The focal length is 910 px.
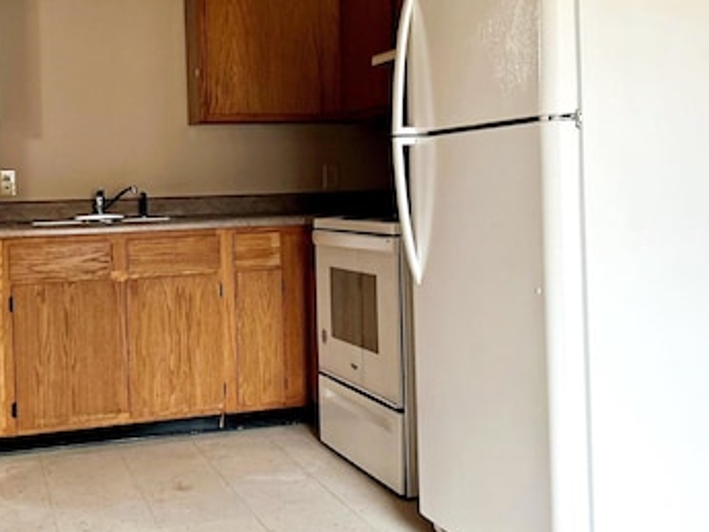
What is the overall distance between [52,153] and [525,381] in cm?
274

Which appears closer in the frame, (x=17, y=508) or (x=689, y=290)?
(x=689, y=290)

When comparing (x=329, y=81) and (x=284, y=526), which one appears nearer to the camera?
(x=284, y=526)

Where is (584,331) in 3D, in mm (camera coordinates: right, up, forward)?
(500, -140, 2082)

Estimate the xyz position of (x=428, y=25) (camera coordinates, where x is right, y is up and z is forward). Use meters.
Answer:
(0.20, 0.66, 2.49)

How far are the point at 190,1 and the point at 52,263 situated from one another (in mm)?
1519

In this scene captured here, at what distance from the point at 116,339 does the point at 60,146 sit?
105 cm

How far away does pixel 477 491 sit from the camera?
2.42 m

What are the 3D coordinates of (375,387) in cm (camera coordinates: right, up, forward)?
(7, -42, 324)

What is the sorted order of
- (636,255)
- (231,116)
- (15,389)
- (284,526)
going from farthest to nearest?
(231,116)
(15,389)
(284,526)
(636,255)

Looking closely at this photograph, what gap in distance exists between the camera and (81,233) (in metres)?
3.57

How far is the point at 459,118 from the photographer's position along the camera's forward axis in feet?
7.72

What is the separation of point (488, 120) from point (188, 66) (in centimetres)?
246

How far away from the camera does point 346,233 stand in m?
3.38

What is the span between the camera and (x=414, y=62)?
2.57 m

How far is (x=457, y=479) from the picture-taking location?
252 cm

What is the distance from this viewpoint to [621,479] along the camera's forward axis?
2.12 metres

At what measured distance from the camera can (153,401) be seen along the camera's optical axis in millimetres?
3736

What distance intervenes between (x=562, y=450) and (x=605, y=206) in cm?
54

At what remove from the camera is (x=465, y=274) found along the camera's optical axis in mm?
2383

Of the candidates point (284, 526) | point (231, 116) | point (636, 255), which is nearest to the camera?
point (636, 255)

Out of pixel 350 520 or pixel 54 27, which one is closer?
pixel 350 520

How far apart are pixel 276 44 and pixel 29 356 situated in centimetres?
182
